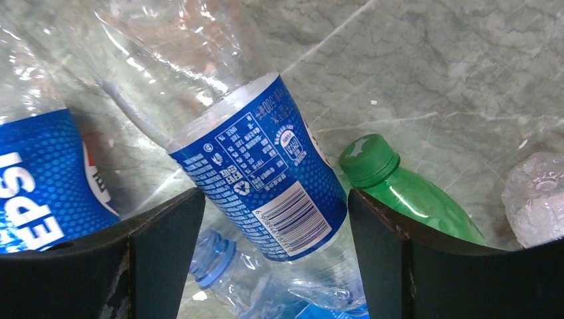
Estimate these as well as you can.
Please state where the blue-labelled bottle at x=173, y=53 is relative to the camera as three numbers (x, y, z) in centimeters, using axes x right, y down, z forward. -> [-5.9, -5.4, 14.7]
